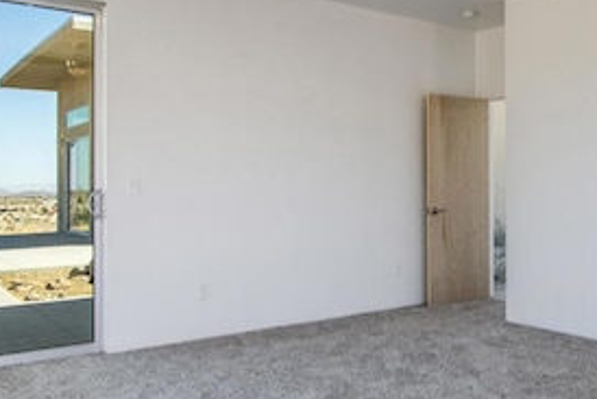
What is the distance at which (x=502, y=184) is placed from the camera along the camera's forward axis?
23.5 ft

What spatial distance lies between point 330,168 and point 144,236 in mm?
1723

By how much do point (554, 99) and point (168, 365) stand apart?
11.6ft

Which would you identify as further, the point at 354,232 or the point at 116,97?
the point at 354,232

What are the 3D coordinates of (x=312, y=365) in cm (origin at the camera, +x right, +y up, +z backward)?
(13, -112, -444)

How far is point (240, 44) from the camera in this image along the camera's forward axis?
548cm

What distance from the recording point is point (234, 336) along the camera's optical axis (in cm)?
535

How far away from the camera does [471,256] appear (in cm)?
651

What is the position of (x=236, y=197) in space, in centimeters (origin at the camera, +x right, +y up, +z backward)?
(-46, 2, -548)

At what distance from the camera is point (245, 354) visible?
4809mm

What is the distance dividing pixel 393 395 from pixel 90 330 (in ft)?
8.31

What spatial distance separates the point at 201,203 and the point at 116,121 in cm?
88

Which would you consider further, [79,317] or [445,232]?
[445,232]

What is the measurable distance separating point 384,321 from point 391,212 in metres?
1.13

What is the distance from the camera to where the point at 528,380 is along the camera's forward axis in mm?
3829

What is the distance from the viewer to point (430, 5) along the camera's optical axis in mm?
5792

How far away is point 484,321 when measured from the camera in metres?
5.49

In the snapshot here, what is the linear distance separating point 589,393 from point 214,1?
4.03 metres

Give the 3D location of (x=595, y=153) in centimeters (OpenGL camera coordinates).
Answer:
(232, 36, -467)

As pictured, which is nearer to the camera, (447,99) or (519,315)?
(519,315)

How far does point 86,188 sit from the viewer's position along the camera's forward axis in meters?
5.10
